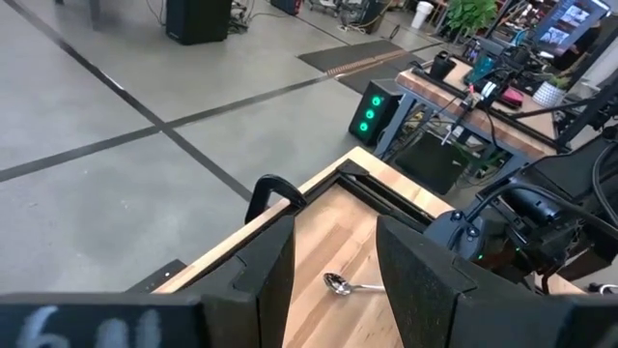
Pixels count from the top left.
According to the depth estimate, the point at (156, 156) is 5.9 feet from the camera.
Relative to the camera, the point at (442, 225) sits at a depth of 1.2 feet.
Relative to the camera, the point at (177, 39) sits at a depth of 10.0 feet.
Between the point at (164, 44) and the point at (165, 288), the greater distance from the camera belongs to the point at (164, 44).
